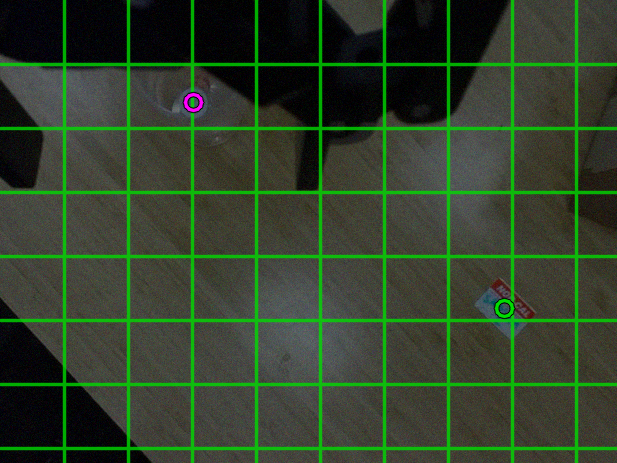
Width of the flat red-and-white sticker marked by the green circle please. 52 mm
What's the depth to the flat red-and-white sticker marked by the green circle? 457 mm
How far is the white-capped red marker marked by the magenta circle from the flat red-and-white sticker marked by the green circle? 360 mm
